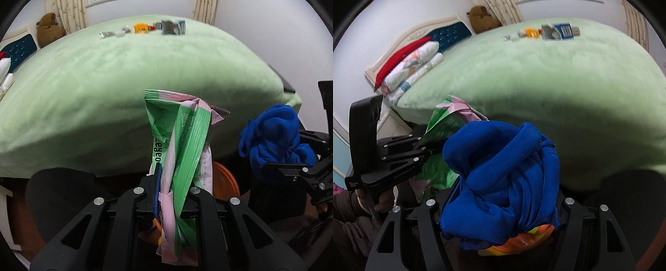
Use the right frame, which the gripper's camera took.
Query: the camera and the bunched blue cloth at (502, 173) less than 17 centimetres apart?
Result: yes
